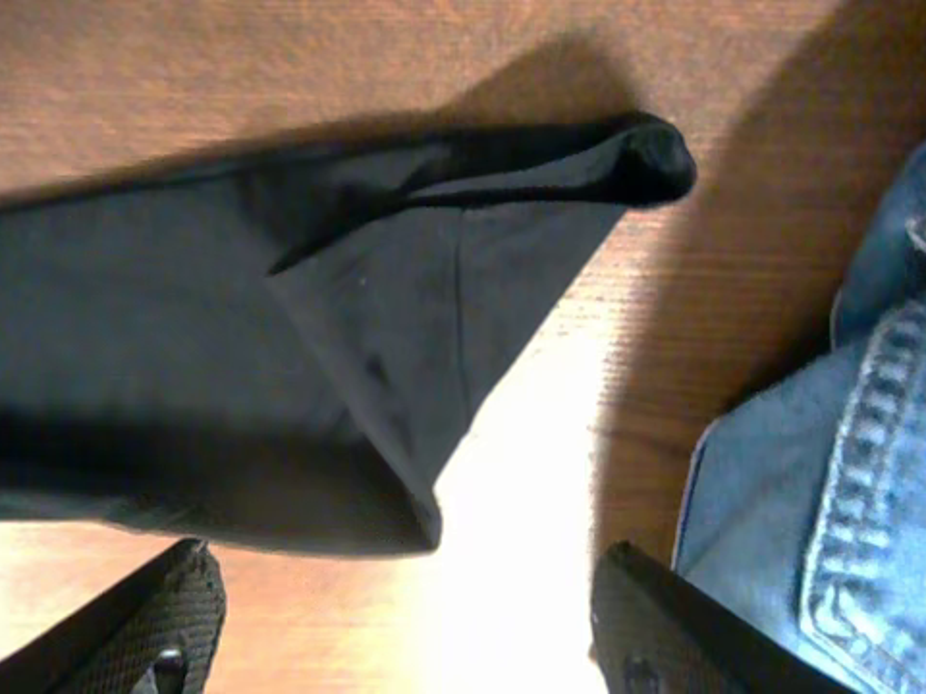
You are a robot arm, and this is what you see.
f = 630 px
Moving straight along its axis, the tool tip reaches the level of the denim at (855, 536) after 50mm.
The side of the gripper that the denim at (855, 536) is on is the right.
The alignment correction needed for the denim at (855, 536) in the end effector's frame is 112mm to the right and 37mm down.
